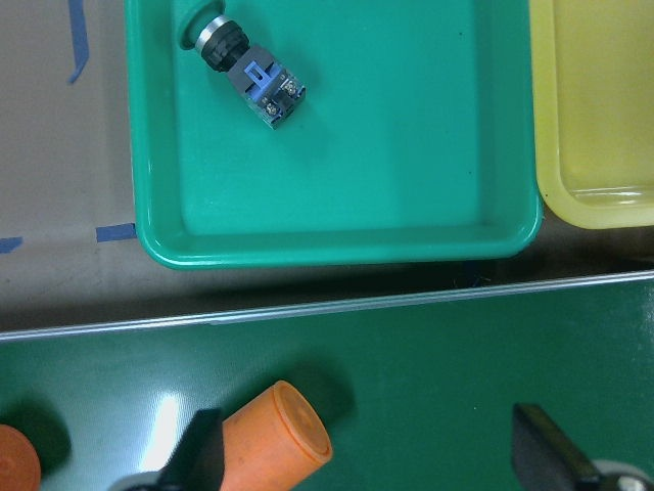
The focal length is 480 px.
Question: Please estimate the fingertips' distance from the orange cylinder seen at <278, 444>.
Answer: The orange cylinder seen at <278, 444> is 84 mm away.

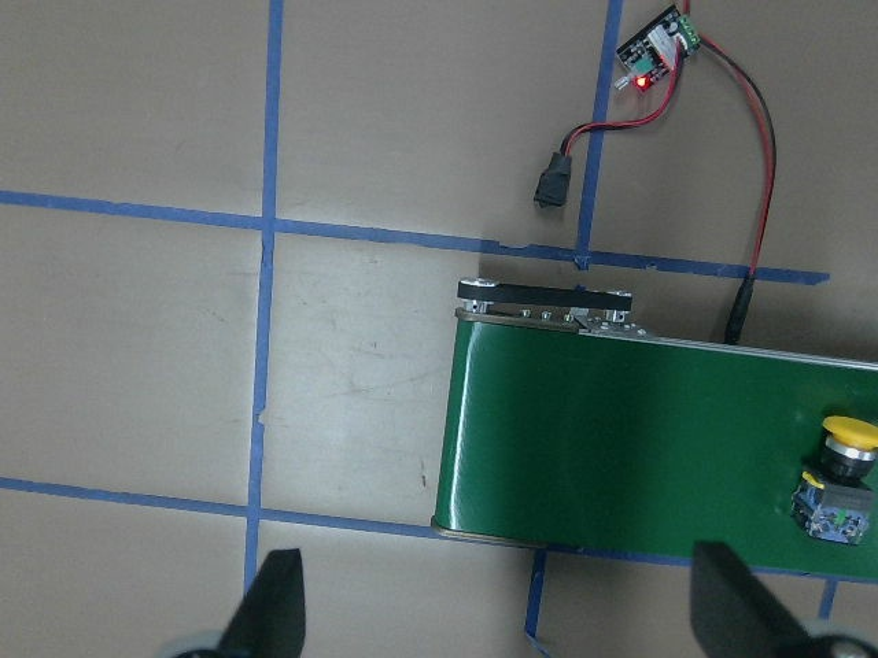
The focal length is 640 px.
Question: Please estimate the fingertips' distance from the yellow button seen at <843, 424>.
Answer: The yellow button seen at <843, 424> is 360 mm away.

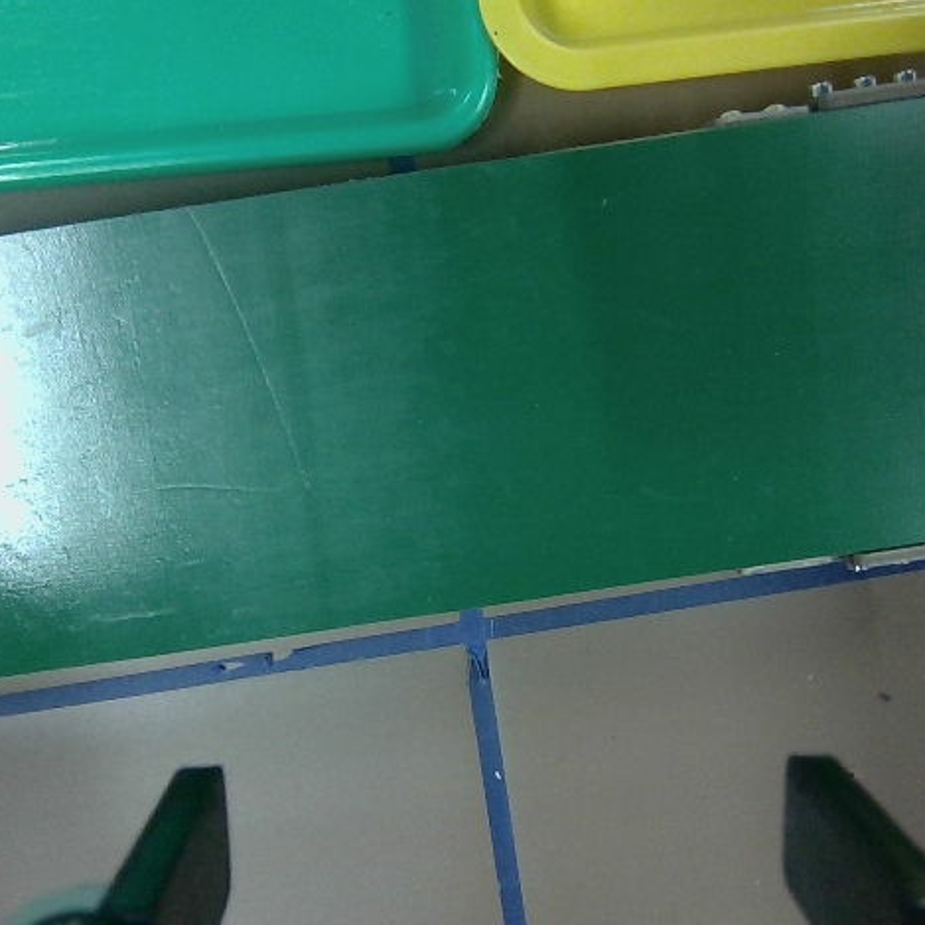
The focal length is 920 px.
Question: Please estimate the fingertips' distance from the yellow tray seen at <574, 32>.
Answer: The yellow tray seen at <574, 32> is 297 mm away.

